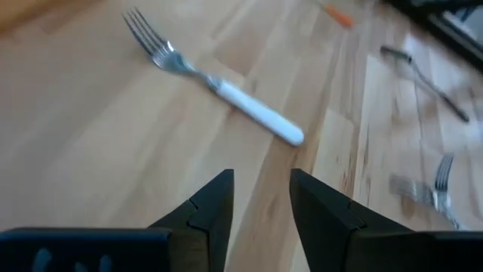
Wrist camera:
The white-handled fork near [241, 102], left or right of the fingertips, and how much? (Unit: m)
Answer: left by 0.012
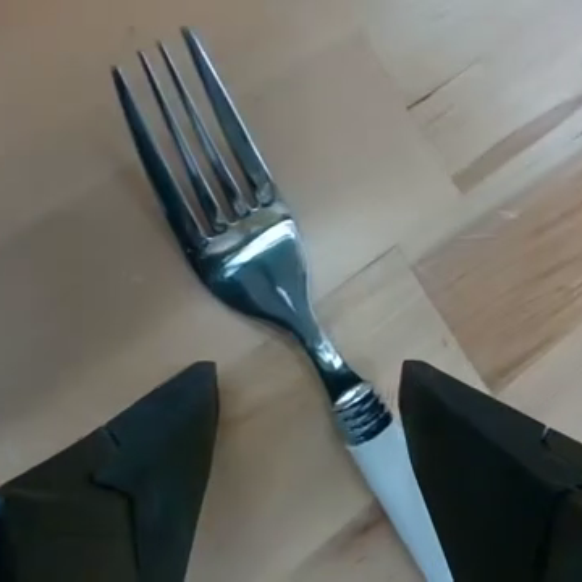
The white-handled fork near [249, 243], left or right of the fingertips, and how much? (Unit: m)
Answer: left by 0.013
